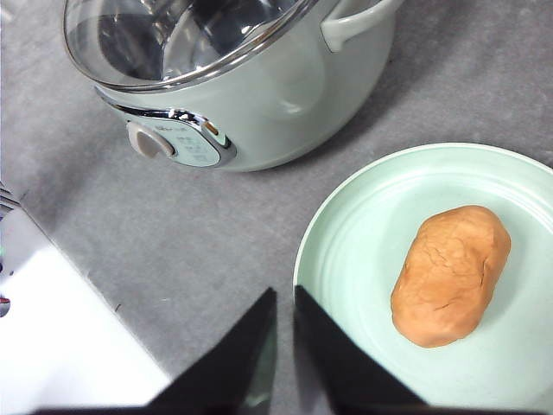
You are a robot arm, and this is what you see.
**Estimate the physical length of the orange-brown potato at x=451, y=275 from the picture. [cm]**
8.8 cm or so.

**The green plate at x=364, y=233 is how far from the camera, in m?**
Maybe 0.298 m.

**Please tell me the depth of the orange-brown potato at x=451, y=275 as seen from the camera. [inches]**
Somewhere near 8.5 in.

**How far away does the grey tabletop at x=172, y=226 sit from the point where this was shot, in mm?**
I'd say 374 mm.

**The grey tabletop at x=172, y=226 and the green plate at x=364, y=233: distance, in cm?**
It's about 18.5 cm.

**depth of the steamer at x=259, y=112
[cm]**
Maybe 26.5 cm.

